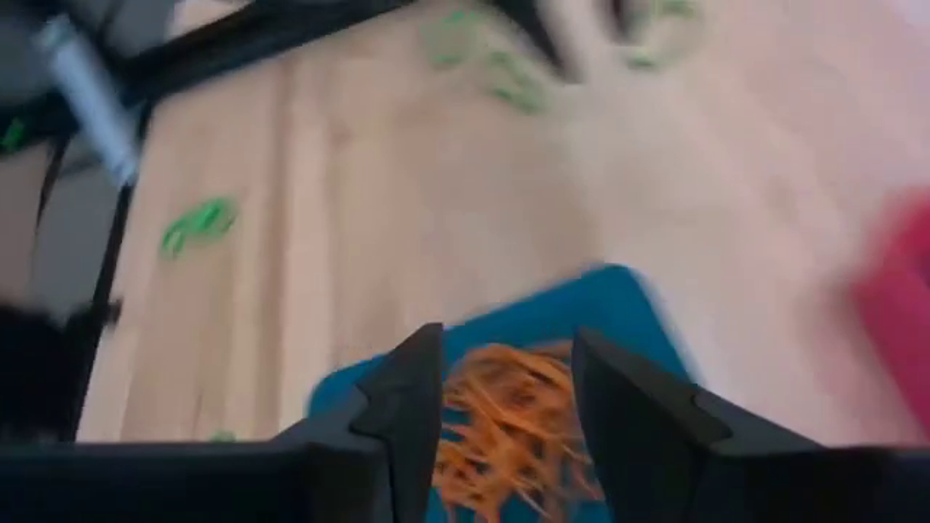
to reach the blue basket at x=583, y=314 do the jaws go right?
(a) Yes
(b) No
Answer: (a)
30 cm forward along the gripper axis — would that still leave it short of the blue basket at x=583, y=314?
(a) Yes
(b) No
Answer: (b)
